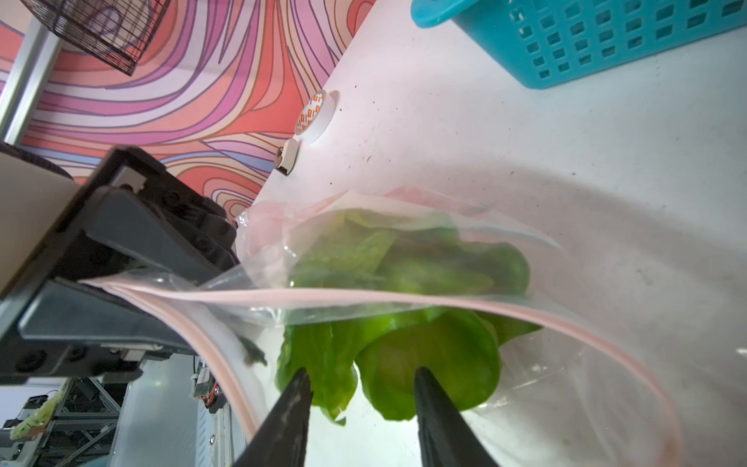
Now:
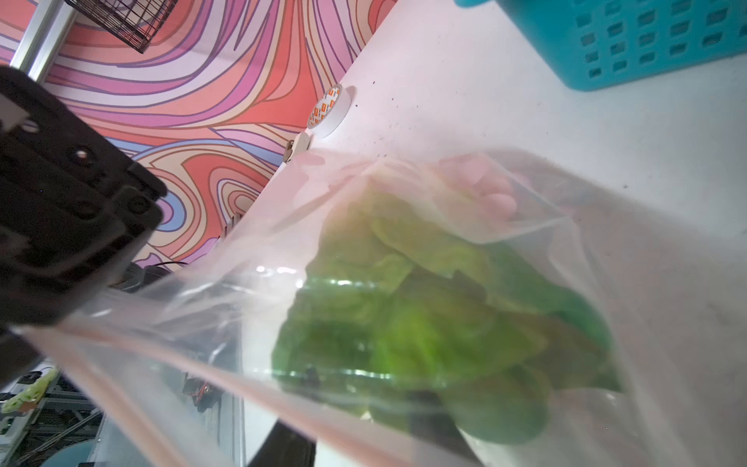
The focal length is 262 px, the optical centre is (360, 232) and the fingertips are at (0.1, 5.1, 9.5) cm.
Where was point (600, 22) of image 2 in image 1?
[540, 33]
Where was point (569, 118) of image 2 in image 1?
[527, 114]
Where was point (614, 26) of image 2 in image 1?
[552, 36]
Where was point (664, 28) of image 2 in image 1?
[593, 35]
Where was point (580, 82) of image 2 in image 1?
[533, 82]
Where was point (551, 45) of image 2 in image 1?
[504, 53]
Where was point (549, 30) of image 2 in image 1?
[499, 40]
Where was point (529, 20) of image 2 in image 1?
[482, 33]
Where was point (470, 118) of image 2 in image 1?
[443, 118]
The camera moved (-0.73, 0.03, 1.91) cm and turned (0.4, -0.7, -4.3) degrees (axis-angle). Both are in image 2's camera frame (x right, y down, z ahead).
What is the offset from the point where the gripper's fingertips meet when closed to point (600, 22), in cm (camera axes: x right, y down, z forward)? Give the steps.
Same point in image 1: (540, 33)
Lens distortion: small
Without the rotation = (540, 33) rotated by (-0.4, 0.7, 4.3) degrees = (558, 48)
Parallax in x = 558 − 600 = -42 px
Pixels from centre = 558 − 360 = 198 px
Depth = (focal length × move right − pixels from centre × move ahead) / parallax = (262 × (-0.73) − 198 × 1.91) / (-42) = (-191.26 − 378.18) / (-42) = -569.44 / (-42) = 13.6 cm
Right of the camera ≈ 12.5 cm
Down from the camera ≈ -10.2 cm
Offset = (right, down, depth) − fingertips = (12.5, -10.2, 13.6) − (0.1, 5.1, 9.5) = (12.4, -15.3, 4.1) cm
Would the fingertips close on that exact spot? no
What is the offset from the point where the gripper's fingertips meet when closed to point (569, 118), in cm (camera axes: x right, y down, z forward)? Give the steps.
Same point in image 1: (527, 114)
Lens distortion: small
Without the rotation = (527, 114) rotated by (-0.4, 0.7, 4.3) degrees = (539, 128)
Parallax in x = 539 − 569 = -30 px
Pixels from centre = 539 − 360 = 179 px
Depth = (focal length × move right − pixels from centre × move ahead) / parallax = (262 × (-0.73) − 179 × 1.91) / (-30) = (-191.26 − 341.89) / (-30) = -533.15 / (-30) = 17.8 cm
Right of the camera ≈ 14.3 cm
Down from the camera ≈ -7.3 cm
Offset = (right, down, depth) − fingertips = (14.3, -7.3, 17.8) − (0.1, 5.1, 9.5) = (14.2, -12.4, 8.3) cm
Would the fingertips close on that exact spot? no
